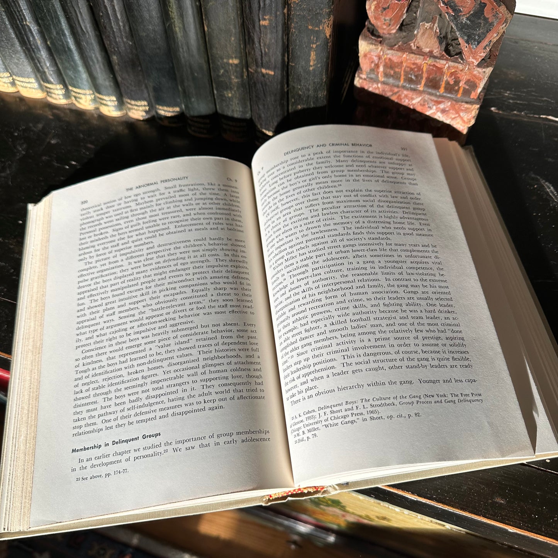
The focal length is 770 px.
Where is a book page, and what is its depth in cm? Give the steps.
Pixel: (156, 344)
Edge pixels: (142, 506), (173, 160)
Size in the image = sqrt((173 - 142)**2 + (506 - 160)**2) = 347 px
Actual size ~ 21.0 cm
Depth = focal length * actual size / size in the image = 770 * 21.0 / 347 = 46.6 cm
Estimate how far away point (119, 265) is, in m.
0.50
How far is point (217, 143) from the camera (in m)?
0.60
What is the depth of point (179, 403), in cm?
44.2
